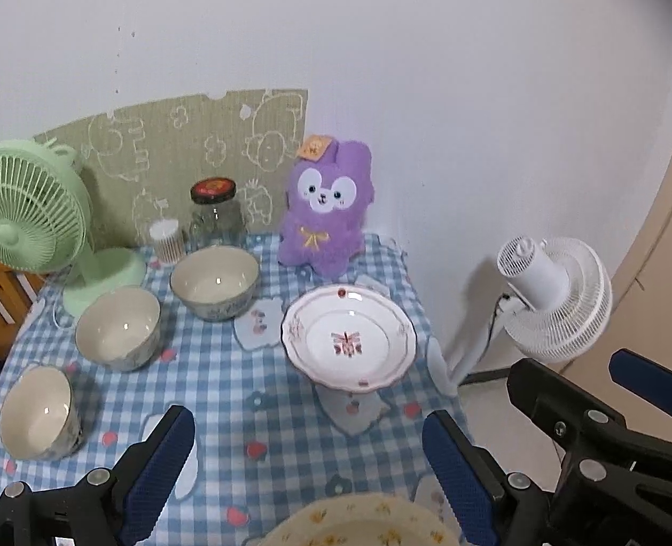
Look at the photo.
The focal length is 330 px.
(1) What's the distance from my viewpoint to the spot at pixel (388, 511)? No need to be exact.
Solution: Maybe 24 cm.
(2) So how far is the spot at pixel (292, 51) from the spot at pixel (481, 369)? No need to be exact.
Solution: Roughly 123 cm.
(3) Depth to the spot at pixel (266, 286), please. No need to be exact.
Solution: It's about 51 cm away.
